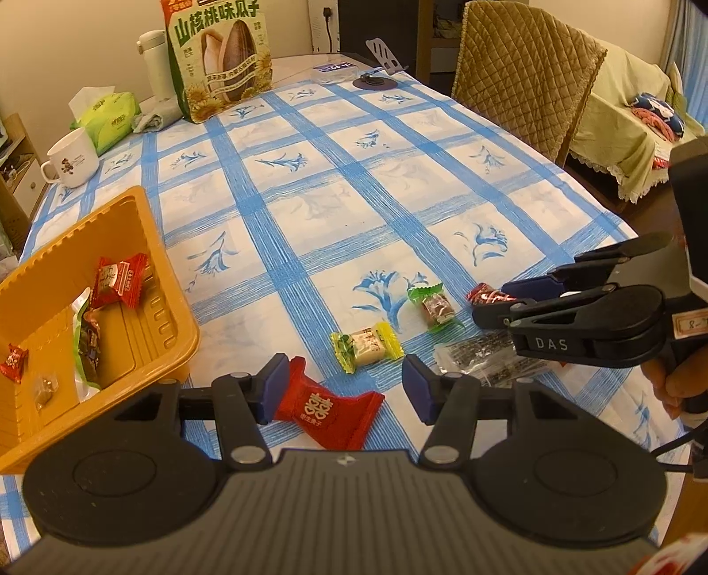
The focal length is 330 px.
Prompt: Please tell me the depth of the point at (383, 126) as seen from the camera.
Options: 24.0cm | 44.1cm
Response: 44.1cm

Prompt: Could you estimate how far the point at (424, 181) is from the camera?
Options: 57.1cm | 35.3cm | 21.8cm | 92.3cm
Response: 35.3cm

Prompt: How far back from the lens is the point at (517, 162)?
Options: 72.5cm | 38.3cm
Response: 38.3cm

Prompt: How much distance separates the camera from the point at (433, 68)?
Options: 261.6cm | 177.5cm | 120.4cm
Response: 261.6cm

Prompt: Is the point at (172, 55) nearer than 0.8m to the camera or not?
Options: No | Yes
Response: Yes

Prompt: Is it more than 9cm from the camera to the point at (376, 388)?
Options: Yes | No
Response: Yes

